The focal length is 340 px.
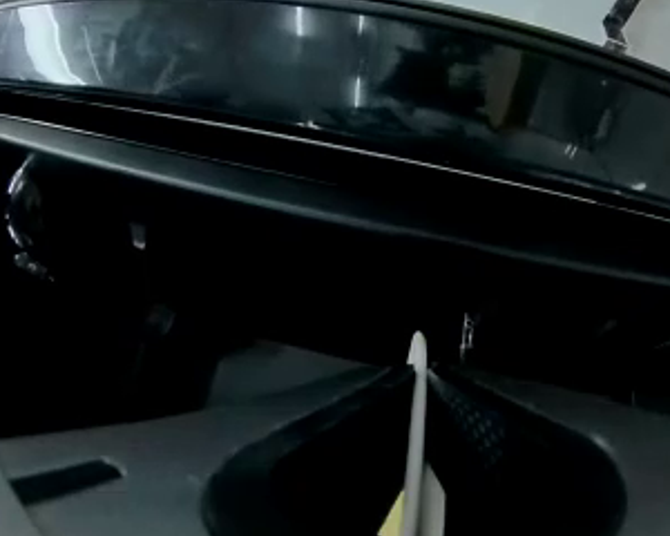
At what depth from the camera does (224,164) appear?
0.402 ft

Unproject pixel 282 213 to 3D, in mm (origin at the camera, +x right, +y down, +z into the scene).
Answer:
(-18, -18, 117)

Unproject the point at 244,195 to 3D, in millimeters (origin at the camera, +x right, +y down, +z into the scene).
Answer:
(-32, -24, 118)

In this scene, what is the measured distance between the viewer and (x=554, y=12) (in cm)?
84.0

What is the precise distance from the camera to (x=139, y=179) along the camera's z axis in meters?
0.127

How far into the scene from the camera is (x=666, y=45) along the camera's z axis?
0.547m

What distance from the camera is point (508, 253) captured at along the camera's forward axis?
0.103 m

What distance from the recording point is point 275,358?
1.291 feet

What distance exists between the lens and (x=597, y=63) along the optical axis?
66 millimetres

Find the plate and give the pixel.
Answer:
[403, 525]

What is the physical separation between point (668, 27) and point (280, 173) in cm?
124.9

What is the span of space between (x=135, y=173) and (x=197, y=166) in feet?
0.091

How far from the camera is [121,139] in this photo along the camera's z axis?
129mm
